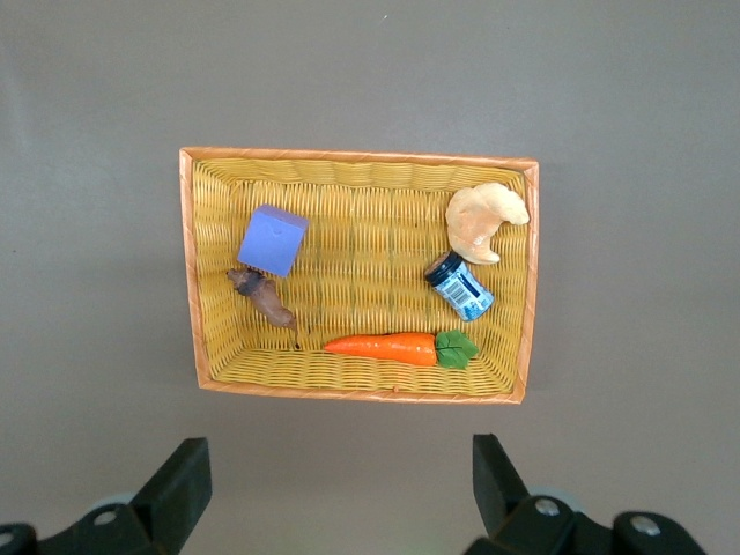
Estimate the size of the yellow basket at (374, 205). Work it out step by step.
True size ≈ 39.4 cm
Edges: (186, 271), (535, 281)
Apparent size = √((535 - 186)² + (281 - 271)²) = 349 px
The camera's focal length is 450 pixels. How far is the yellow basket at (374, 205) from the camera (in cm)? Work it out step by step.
Depth = focal length × true size / apparent size = 450 × 39.4 / 349 = 50.8 cm
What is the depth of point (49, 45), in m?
0.53
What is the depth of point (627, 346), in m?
0.58
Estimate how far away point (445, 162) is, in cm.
48.1
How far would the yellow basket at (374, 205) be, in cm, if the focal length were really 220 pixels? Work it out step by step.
Depth = focal length × true size / apparent size = 220 × 39.4 / 349 = 24.8 cm
